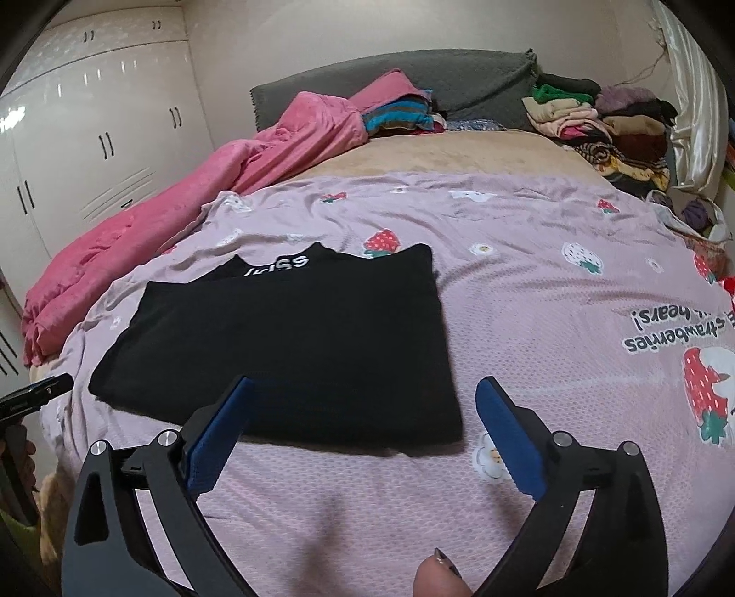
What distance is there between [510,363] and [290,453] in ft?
0.595

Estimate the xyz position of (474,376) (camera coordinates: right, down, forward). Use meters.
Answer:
(0.084, 0.057, 0.199)

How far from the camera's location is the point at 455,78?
1.338 meters

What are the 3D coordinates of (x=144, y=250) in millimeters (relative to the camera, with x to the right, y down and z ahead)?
(-550, -129, 534)

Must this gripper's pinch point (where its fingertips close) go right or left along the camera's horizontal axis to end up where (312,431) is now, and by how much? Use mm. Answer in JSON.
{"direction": "left", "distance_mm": 38}

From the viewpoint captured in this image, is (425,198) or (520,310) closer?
(520,310)

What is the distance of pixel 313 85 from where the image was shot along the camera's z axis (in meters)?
1.589

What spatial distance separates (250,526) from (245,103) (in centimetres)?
283.5

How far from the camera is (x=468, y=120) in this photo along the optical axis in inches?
57.82

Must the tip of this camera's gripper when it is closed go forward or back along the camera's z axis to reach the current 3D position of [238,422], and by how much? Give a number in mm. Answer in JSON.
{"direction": "back", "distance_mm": 35}

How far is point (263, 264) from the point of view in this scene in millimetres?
395

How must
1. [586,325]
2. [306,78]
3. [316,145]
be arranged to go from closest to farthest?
[586,325] → [316,145] → [306,78]

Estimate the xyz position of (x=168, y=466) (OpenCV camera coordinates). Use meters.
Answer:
(-0.053, 0.044, 0.052)

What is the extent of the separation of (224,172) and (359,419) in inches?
35.27

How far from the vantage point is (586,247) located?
0.995 feet

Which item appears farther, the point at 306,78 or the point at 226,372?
the point at 306,78

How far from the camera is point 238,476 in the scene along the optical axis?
0.514 feet

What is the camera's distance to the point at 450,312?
26.0 cm

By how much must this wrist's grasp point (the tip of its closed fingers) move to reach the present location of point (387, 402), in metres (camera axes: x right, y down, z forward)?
(0.014, 0.033, 0.055)

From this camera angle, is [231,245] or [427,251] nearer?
[427,251]

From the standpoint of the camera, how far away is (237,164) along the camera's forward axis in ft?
2.726

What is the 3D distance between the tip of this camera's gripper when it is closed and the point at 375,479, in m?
0.077

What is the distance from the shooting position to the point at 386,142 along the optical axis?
1.232m

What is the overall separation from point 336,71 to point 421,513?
7.436ft

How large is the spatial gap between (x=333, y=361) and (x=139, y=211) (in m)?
0.989

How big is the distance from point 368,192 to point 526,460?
1.917 ft

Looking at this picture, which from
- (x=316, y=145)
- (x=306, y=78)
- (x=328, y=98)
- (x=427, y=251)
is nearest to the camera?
(x=427, y=251)
